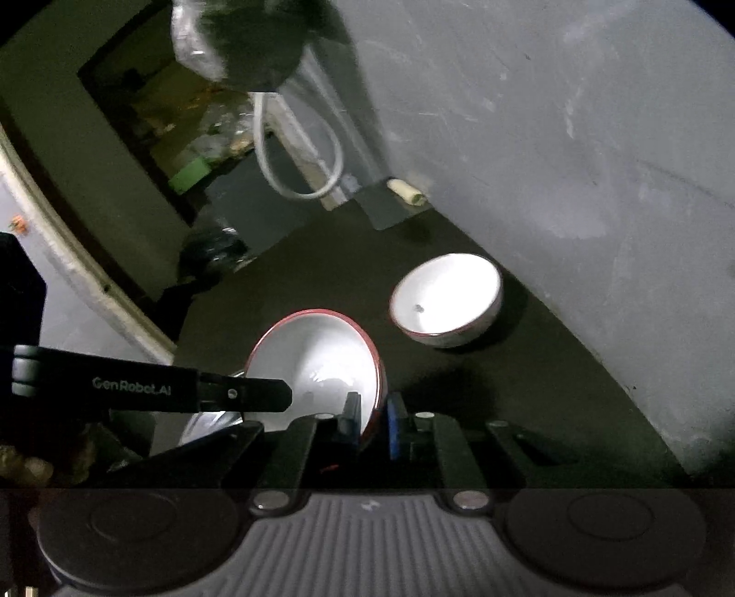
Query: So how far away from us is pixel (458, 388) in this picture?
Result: approx. 22.4 centimetres
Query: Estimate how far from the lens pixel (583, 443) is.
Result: approx. 15.4 centimetres
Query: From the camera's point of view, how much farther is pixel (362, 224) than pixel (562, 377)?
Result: approx. 28.2 centimetres
